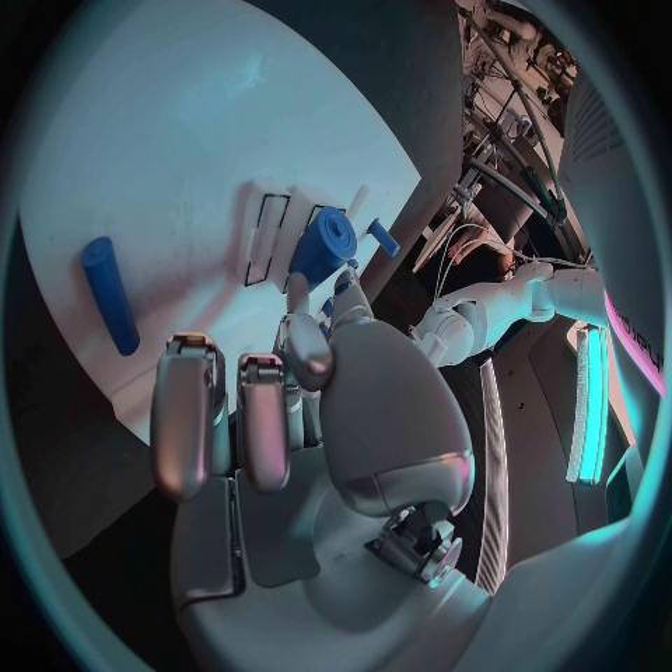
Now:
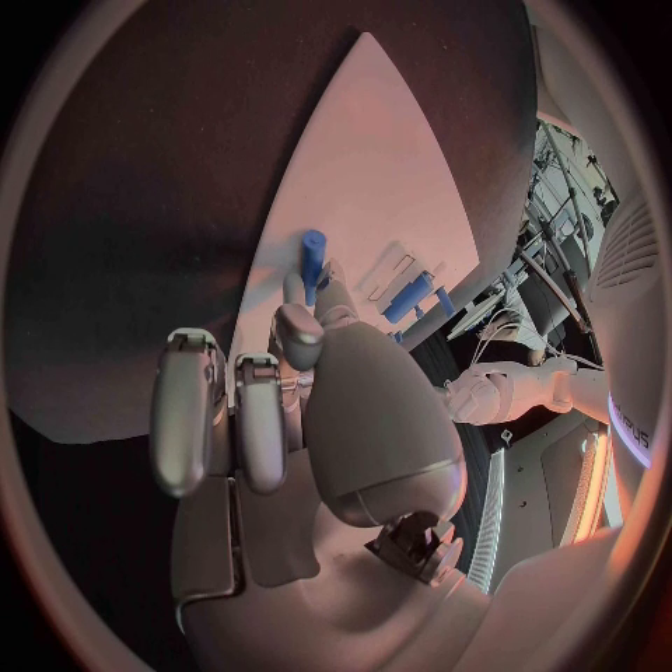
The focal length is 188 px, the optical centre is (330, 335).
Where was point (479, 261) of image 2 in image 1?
[420, 176]
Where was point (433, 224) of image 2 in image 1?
[308, 134]
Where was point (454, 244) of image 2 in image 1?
[369, 157]
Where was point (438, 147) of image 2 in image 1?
[240, 3]
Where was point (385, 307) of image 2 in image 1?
[284, 282]
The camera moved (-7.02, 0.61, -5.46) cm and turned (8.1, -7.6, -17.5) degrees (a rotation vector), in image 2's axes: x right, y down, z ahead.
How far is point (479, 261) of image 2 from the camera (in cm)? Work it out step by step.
In image 1: (420, 176)
Lens distortion: too large to triangulate
Depth ≈ 29.1 cm
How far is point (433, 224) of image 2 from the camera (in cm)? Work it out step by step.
In image 1: (308, 134)
Lens distortion: too large to triangulate
Depth ≈ 14.9 cm
